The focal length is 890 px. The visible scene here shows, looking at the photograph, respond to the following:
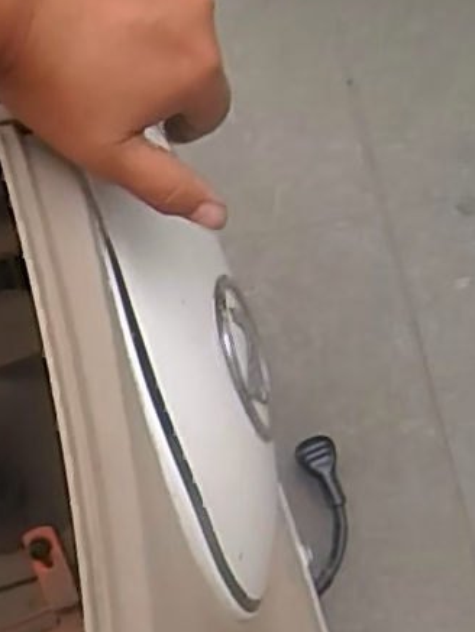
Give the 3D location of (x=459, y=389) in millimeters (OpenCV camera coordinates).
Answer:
(256, 85, 1023)

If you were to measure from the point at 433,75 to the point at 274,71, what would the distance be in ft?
0.700

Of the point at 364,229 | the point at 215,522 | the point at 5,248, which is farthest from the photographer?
the point at 364,229

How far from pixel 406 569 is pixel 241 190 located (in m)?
0.502

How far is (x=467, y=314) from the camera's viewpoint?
1.049 m

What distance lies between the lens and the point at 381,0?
1234 mm

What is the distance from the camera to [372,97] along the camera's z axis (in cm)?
118.2

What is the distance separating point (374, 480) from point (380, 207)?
0.347 metres

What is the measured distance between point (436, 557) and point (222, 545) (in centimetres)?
63.2

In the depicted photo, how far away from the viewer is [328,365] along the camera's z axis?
1.047 meters

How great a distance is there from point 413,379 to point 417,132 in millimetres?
336

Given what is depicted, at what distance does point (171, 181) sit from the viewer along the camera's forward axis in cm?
34.6

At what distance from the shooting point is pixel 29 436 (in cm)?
56.3

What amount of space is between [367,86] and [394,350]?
38.0 centimetres

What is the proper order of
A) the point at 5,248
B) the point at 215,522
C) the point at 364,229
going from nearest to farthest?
the point at 215,522, the point at 5,248, the point at 364,229

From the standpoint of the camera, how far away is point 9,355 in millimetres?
525

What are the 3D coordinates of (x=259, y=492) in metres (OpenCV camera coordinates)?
(0.011, 0.087, 0.440)

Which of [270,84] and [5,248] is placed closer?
[5,248]

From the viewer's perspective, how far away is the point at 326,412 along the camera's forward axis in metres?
1.034

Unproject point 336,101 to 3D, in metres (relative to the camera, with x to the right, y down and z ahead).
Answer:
(0.132, -0.286, 1.179)

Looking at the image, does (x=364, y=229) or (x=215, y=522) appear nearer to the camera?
(x=215, y=522)

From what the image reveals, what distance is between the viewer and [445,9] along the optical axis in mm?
1210
